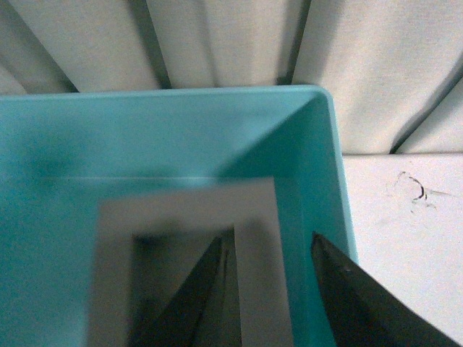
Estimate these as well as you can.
Prompt: Relative to the hand, does the box at (76, 151) fall on the left or right?
Response: Measured against the claw, the box at (76, 151) lies left.

Prompt: Checking: how far is the box at (76, 151) from my camera right now in mm? A rough figure will do.
Response: The camera is separated from the box at (76, 151) by 244mm.

